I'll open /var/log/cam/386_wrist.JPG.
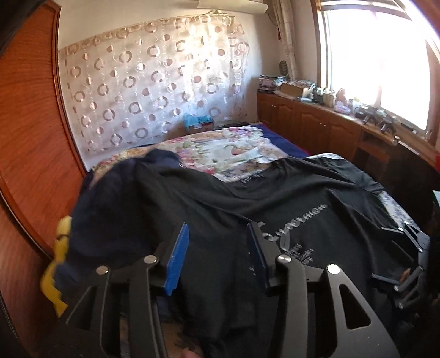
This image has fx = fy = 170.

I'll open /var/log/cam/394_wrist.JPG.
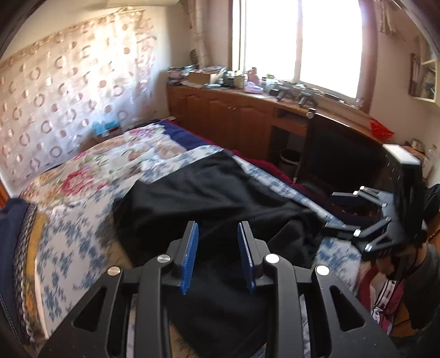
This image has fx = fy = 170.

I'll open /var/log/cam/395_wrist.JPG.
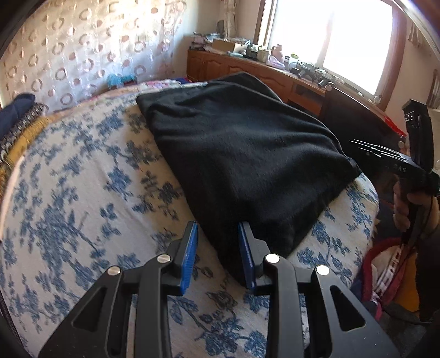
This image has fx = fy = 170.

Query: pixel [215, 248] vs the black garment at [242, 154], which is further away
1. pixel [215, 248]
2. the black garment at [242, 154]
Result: 2.
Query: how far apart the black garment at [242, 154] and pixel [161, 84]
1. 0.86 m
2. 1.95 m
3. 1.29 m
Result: 3.
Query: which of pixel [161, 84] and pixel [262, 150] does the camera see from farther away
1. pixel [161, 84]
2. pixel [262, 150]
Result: 1.
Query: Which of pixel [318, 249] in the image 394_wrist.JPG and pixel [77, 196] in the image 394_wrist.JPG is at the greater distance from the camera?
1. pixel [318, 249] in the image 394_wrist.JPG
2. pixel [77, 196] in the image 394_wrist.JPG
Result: 2.
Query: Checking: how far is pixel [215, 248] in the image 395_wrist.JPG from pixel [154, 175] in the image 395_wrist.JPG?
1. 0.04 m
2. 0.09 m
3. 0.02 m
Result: 2.
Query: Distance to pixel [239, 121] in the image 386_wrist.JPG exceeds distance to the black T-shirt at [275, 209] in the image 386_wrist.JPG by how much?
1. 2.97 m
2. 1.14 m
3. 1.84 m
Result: 3.
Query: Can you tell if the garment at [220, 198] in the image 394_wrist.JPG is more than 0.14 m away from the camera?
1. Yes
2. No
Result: 1.
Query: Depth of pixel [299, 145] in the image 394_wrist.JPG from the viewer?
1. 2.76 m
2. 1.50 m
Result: 2.
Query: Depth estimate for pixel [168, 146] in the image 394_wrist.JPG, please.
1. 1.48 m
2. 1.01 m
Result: 2.
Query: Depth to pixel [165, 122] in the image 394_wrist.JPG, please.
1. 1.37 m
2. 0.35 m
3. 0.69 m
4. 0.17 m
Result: 1.
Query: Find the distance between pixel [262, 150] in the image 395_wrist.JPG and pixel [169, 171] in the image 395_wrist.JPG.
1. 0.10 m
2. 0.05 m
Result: 1.
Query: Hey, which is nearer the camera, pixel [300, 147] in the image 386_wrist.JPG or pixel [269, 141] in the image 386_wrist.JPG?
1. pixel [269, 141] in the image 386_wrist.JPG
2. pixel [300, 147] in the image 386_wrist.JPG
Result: 1.
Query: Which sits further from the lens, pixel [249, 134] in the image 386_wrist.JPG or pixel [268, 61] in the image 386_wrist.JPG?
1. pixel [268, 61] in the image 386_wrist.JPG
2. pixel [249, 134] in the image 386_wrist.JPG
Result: 1.
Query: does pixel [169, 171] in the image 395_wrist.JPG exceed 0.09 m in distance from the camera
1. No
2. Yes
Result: 2.
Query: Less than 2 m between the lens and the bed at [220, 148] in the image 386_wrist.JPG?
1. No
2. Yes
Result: 2.
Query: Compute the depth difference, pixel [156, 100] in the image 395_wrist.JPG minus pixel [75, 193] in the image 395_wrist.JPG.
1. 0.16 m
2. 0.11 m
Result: 2.
